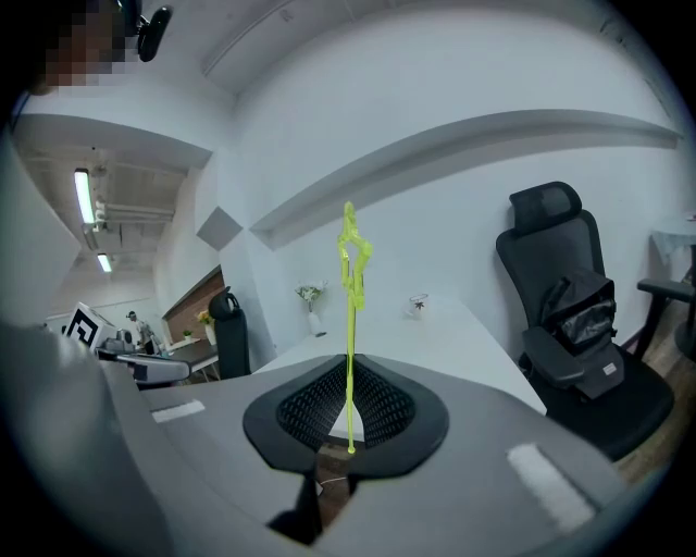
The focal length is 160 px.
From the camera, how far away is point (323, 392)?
72 millimetres

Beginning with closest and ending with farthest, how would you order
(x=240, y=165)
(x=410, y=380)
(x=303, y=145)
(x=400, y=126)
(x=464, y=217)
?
1. (x=410, y=380)
2. (x=400, y=126)
3. (x=464, y=217)
4. (x=303, y=145)
5. (x=240, y=165)

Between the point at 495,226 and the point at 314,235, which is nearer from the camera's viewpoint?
the point at 495,226

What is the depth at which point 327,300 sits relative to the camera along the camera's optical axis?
2.984 ft

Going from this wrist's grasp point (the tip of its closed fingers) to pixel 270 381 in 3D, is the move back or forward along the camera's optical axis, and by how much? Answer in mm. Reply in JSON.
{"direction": "back", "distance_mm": 46}

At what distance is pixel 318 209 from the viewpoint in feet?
2.91

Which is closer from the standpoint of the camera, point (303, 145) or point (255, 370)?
point (303, 145)

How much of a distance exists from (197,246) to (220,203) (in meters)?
1.05

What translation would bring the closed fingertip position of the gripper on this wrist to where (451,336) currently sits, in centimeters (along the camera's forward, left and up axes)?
(32.2, -31.4, -13.0)

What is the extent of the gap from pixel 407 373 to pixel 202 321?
1856mm

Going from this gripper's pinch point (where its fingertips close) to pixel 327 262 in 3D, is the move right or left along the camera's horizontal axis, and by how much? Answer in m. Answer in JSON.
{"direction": "left", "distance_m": 0.110}

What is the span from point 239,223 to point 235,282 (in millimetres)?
389

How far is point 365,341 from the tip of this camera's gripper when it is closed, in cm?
56.0

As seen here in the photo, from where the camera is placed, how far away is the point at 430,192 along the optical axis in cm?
65.5

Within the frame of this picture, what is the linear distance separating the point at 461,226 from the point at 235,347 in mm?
1230

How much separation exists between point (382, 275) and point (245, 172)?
3.714 ft

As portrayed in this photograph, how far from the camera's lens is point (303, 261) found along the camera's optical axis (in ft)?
3.13

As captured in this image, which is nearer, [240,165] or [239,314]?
[239,314]

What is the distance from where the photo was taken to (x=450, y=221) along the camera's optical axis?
0.63 metres

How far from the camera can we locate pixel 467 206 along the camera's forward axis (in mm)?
598

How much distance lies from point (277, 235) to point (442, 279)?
39.12 inches

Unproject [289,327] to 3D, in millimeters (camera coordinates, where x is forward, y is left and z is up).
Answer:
(972, 374, -329)

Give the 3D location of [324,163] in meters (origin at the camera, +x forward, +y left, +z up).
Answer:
(0.665, 0.113, 0.514)

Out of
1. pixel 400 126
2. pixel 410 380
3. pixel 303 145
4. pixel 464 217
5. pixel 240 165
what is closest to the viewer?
pixel 410 380

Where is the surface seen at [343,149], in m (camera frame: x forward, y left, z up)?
(0.624, 0.028, 0.559)

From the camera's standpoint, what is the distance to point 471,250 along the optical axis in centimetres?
61.0

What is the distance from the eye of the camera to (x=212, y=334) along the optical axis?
4.265 ft
